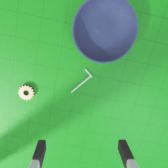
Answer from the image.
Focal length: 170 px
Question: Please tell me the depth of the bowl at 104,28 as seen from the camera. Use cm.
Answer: About 30.1 cm

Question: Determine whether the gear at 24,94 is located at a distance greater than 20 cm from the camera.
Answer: Yep

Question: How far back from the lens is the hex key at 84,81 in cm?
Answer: About 32.7 cm

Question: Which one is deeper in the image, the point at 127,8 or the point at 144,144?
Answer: The point at 144,144

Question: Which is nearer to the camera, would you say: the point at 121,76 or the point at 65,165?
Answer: The point at 121,76

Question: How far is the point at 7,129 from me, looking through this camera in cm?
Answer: About 35.2 cm

